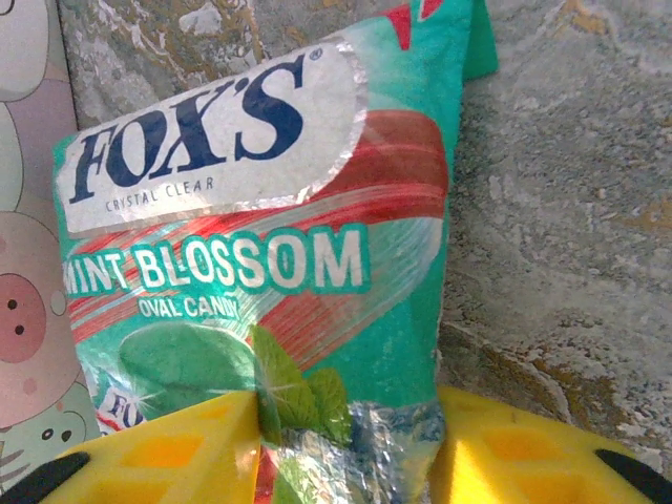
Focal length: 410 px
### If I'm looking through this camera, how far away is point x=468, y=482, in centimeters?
It's 6.2 cm away.

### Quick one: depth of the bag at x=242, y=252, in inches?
I'd estimate 3.2 in.

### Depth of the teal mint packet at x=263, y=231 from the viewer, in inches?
It's roughly 3.1 in from the lens.

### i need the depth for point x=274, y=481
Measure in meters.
About 0.086 m.

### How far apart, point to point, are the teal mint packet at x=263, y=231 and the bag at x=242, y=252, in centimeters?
I'd say 0.7 cm.

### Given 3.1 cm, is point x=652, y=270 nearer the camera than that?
nope

